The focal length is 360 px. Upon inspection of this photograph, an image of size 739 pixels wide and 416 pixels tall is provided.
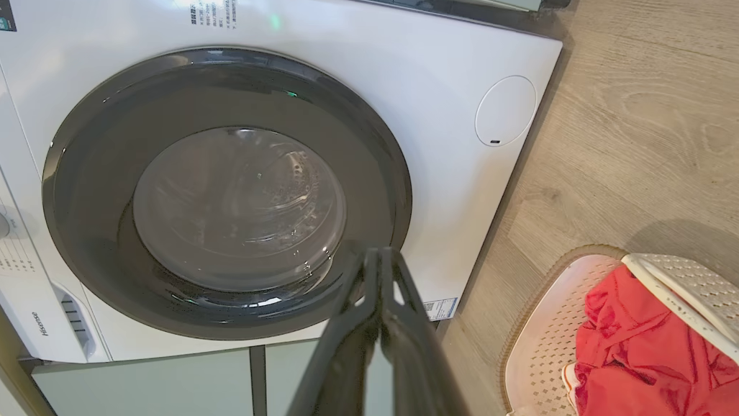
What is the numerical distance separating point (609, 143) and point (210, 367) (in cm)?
80.5

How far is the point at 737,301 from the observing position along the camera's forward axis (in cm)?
31.3

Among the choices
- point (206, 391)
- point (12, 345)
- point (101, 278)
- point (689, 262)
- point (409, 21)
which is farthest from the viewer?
point (206, 391)

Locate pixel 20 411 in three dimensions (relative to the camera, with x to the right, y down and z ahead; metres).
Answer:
(-0.617, 0.360, 0.608)

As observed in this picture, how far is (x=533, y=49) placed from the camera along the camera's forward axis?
20.48 inches

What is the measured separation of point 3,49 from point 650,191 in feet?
2.53

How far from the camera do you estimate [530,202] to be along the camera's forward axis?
636 millimetres

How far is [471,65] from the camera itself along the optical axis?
1.663 ft

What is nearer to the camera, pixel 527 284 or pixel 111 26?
pixel 111 26

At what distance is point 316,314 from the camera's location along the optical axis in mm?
655

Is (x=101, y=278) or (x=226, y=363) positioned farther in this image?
(x=226, y=363)

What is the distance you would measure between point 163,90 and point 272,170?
178mm

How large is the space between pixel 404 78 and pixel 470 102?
117 millimetres

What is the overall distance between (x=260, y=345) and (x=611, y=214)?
65.7 cm

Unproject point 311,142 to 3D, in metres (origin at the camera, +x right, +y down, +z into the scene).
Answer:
(-0.079, -0.089, 0.485)

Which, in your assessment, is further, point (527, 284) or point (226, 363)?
point (226, 363)

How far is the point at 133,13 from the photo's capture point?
0.38 metres

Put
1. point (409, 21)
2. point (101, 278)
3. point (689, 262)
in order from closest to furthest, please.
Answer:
1. point (689, 262)
2. point (409, 21)
3. point (101, 278)

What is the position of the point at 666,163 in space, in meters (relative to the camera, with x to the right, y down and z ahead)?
(0.365, -0.055, 0.420)

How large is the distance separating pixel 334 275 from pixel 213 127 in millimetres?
318

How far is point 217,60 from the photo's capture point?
0.38m

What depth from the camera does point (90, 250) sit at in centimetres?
48.0

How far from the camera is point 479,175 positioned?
2.037 ft
